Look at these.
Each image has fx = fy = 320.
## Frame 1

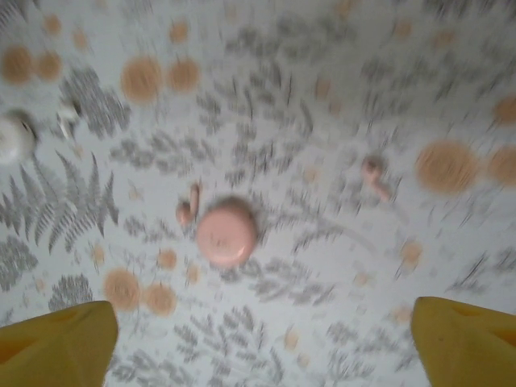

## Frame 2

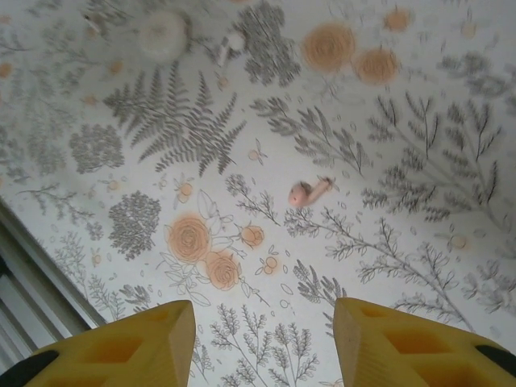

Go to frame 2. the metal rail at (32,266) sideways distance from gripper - Left: 23.9 cm.
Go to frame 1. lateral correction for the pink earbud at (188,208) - Left.
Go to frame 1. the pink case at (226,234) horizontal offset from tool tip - Left: 2.6 cm.
